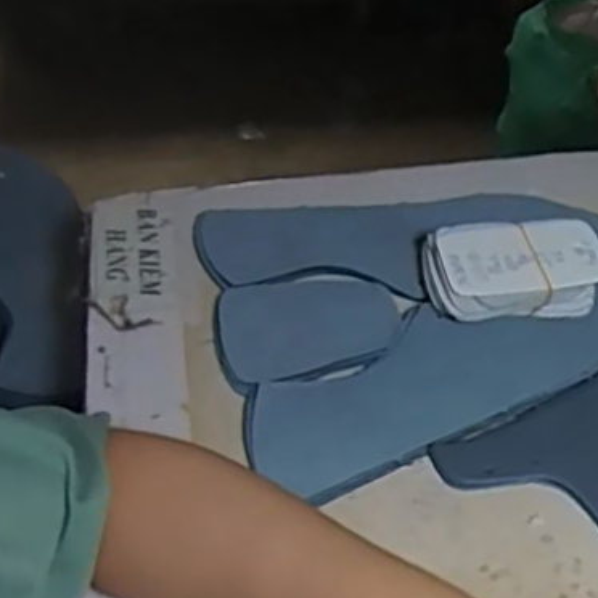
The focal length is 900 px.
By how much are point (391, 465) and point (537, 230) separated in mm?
178

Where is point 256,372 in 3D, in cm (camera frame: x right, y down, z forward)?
(-2.4, 4.1, 52.5)

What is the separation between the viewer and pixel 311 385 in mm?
516

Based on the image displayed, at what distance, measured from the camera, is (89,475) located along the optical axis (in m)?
0.381

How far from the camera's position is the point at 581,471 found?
0.481m

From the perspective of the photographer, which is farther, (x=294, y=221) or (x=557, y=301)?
(x=294, y=221)

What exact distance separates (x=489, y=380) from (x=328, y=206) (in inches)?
7.01

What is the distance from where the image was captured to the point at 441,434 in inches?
19.29

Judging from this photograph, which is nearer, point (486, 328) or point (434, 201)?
point (486, 328)

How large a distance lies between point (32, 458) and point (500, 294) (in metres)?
0.277

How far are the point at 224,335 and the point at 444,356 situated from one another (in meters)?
0.131

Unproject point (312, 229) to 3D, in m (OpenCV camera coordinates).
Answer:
(0.009, -0.047, 0.600)

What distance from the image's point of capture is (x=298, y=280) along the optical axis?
1.875 feet

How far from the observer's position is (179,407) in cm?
51.9

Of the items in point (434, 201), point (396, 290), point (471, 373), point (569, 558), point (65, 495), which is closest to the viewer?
point (65, 495)

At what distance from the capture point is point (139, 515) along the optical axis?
1.231 feet

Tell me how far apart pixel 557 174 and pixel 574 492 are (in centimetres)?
26.5

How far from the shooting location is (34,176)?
822 millimetres

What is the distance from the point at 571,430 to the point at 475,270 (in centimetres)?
10.5

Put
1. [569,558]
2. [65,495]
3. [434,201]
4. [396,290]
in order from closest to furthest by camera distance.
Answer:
[65,495] < [569,558] < [396,290] < [434,201]

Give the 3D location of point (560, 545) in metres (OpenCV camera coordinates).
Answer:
(0.133, 0.125, 0.460)

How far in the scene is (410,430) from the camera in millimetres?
489

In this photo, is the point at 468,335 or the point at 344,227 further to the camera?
the point at 344,227
